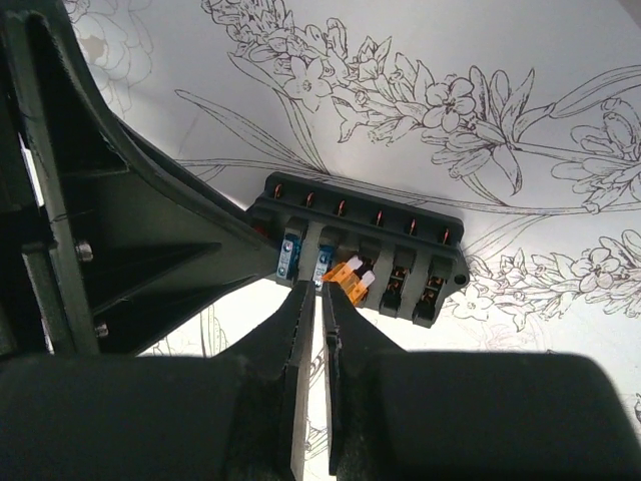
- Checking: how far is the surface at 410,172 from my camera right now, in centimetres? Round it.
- It's roughly 18 centimetres from the lens.
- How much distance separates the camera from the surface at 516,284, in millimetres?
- Approximately 188 millimetres.
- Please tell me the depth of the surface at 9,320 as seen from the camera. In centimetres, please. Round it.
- 10 centimetres, roughly.
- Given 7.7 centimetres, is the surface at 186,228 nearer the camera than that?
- no
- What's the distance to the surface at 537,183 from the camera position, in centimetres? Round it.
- Around 17 centimetres.
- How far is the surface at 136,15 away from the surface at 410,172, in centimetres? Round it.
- The distance is about 14 centimetres.
